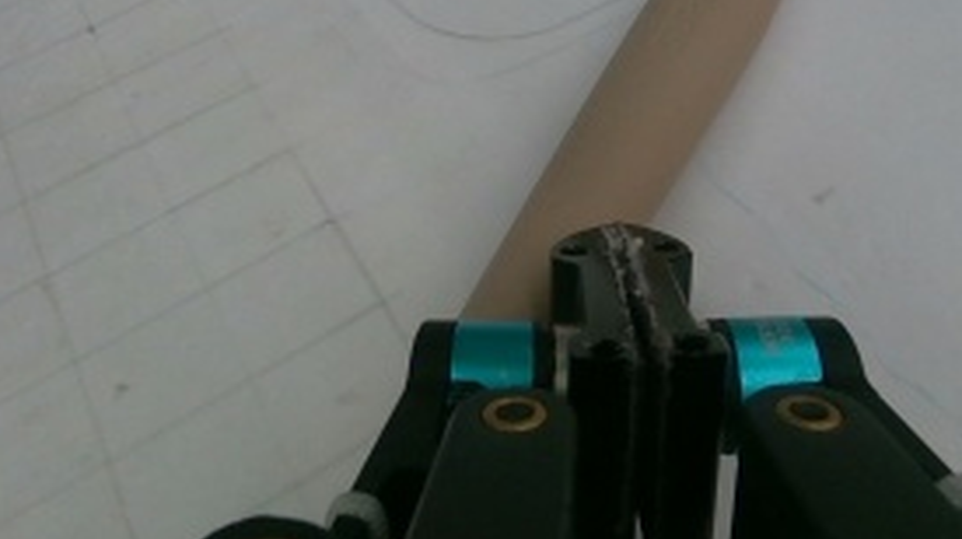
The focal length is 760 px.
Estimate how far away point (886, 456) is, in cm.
6.2
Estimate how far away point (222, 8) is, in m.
0.165
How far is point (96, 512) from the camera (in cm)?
11.2
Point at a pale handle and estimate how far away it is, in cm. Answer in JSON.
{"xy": [680, 57], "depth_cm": 11.8}
